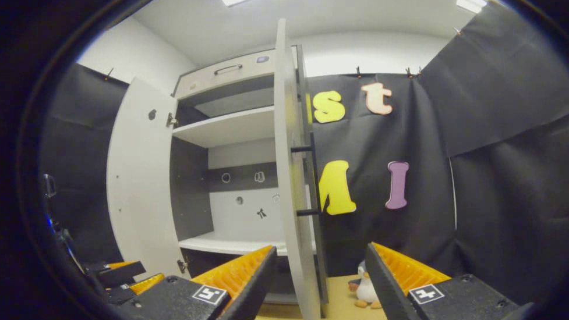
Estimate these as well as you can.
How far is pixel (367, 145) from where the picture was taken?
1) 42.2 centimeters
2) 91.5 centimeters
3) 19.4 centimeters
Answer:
2)
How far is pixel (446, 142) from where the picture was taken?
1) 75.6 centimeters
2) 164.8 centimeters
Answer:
1)
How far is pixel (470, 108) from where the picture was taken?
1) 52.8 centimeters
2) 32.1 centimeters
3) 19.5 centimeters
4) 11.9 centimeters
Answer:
1)
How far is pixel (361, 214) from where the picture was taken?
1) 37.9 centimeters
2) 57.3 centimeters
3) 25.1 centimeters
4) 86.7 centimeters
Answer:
4)
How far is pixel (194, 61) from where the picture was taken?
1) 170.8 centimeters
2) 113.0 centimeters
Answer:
1)
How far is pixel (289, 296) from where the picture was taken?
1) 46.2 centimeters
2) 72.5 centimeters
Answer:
1)
